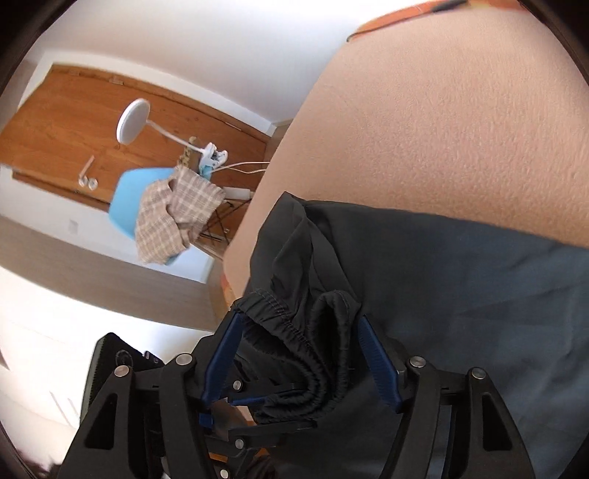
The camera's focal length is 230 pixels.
The scene depth at the surface at x=434, y=266 is 10.3 cm.
The surface at x=224, y=375 and the surface at x=388, y=228 differ in depth, and the closer of them is the surface at x=224, y=375.
The surface at x=221, y=175 appears at a camera distance of 114.3 cm.
Seen from the camera, the surface at x=460, y=223 lies at a depth of 9.7 cm.
The estimated depth of the surface at x=339, y=164 from the camera is 19.9 cm.
The scene depth at the surface at x=274, y=78 is 69.5 cm.
